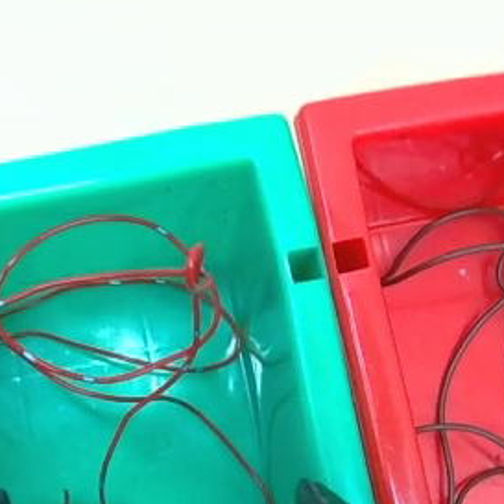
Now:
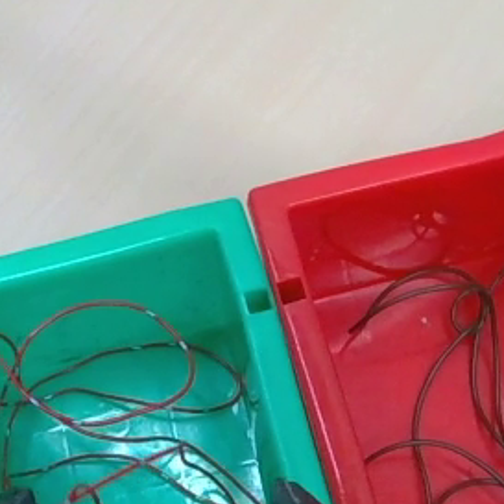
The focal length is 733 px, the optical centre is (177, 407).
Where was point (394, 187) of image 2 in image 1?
[489, 118]
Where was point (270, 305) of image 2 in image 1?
[320, 272]
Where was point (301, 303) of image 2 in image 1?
[363, 274]
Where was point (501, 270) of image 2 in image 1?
out of view
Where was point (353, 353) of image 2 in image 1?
hidden
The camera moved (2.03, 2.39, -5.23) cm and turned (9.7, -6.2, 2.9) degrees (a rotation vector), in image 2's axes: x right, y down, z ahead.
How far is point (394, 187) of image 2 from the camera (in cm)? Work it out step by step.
Same point in image 1: (489, 118)
Lens distortion: small
Corrected for the turn = (489, 118) rotated by (-9.7, 6.2, -2.9) degrees = (556, 226)
Parallax in x = 556 - 394 = 162 px
Pixels from centre = 556 - 177 = 379 px
Depth = (focal length · move right - pixels from centre · move ahead) / parallax = (733 · 2.03 - 379 · (-5.23)) / 162 = (1487.99 - (-1982.17)) / 162 = 3470.16 / 162 = 21.4 cm
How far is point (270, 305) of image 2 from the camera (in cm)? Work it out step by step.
Same point in image 1: (320, 272)
Lens distortion: small
Corrected for the turn = (320, 272) rotated by (-9.7, 6.2, -2.9) degrees = (397, 387)
Parallax in x = 397 - 270 = 127 px
Pixels from centre = 397 - 177 = 220 px
Depth = (focal length · move right - pixels from centre · move ahead) / parallax = (733 · 2.03 - 220 · (-5.23)) / 127 = (1487.99 - (-1150.6)) / 127 = 2638.59 / 127 = 20.8 cm
